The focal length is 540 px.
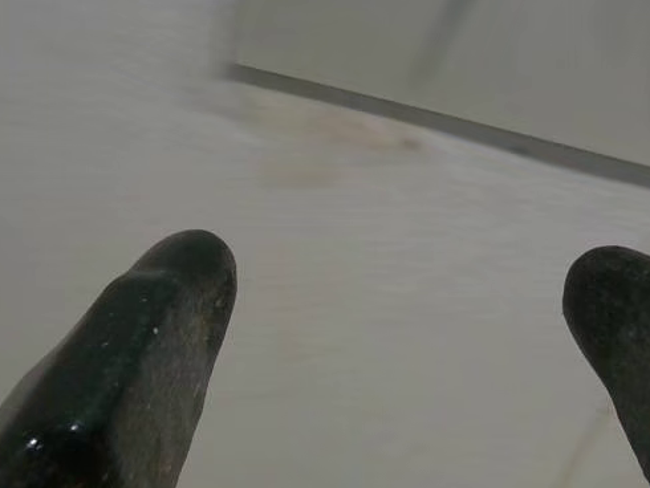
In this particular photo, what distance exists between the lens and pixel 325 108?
0.880 ft

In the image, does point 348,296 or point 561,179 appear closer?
point 561,179

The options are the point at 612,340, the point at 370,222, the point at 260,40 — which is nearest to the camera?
the point at 612,340

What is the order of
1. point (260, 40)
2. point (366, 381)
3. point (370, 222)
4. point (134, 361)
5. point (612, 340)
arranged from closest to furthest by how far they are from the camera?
point (134, 361) < point (612, 340) < point (260, 40) < point (370, 222) < point (366, 381)

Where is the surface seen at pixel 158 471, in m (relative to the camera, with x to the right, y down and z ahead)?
(-0.021, 0.029, 0.073)

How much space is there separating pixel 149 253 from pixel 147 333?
0.029 m

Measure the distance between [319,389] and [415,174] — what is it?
0.554ft

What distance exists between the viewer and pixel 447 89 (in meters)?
0.259

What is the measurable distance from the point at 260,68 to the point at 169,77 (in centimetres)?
4.5

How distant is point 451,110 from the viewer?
0.869 feet

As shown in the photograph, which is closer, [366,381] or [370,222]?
[370,222]

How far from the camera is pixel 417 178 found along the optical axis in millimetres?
286

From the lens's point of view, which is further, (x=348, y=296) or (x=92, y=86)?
(x=348, y=296)

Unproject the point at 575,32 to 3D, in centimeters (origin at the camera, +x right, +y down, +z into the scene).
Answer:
(11.7, -9.9, 24.0)

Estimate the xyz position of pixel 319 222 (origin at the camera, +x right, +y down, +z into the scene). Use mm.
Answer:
(-3, -13, 304)

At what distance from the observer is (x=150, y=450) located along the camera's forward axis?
69 mm

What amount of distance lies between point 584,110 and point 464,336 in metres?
0.156

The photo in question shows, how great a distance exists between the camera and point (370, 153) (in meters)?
0.280

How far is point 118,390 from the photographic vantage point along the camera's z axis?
0.061 m

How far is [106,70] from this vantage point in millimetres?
268

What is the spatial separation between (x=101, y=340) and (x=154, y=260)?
23 mm

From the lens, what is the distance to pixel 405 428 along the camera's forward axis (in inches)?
15.42

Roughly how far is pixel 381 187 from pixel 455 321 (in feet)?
0.345
